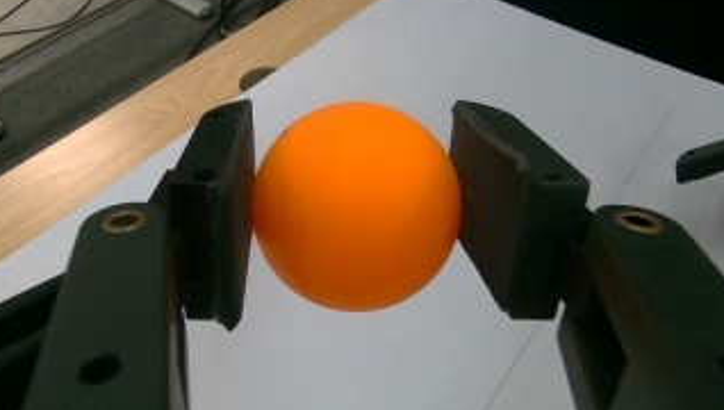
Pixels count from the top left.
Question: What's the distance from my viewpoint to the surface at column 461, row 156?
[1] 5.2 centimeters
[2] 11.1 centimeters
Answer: [2] 11.1 centimeters

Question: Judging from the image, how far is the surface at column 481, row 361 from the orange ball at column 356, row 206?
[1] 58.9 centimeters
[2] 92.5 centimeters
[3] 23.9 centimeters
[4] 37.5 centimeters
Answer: [3] 23.9 centimeters

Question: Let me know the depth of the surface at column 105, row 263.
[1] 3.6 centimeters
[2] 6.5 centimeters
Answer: [2] 6.5 centimeters

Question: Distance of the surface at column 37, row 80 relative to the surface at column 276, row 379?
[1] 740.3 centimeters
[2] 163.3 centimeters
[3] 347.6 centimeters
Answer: [2] 163.3 centimeters

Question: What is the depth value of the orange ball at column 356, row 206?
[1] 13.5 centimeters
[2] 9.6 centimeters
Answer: [2] 9.6 centimeters

